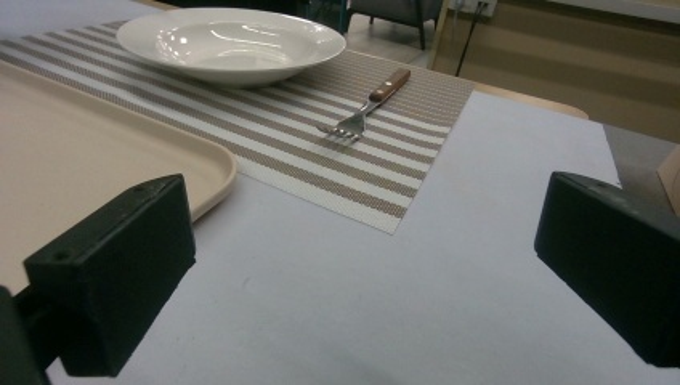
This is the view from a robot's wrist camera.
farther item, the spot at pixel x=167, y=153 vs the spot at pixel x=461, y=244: The spot at pixel x=167, y=153
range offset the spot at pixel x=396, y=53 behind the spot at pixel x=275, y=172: 113 inches
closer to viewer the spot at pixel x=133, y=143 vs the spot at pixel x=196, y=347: The spot at pixel x=196, y=347
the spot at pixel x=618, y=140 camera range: 84 inches
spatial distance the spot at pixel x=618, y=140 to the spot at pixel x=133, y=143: 105 inches
